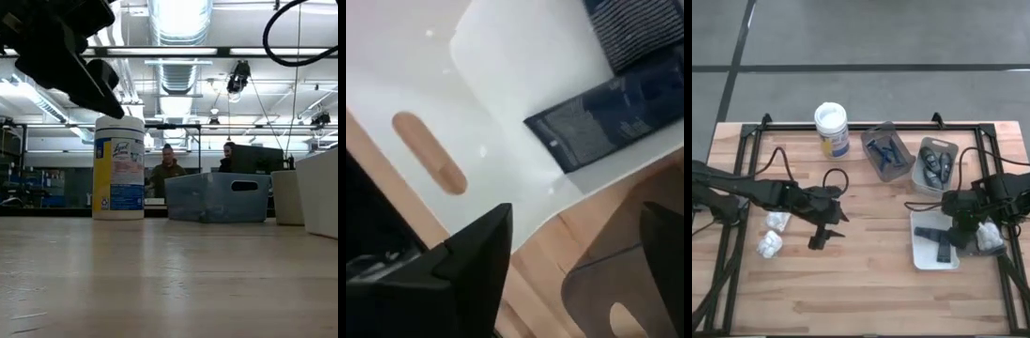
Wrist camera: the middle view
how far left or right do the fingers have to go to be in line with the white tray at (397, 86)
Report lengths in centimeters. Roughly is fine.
Something like 10cm to the left.
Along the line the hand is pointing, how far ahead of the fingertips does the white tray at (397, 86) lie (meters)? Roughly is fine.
That'd be 0.08m.
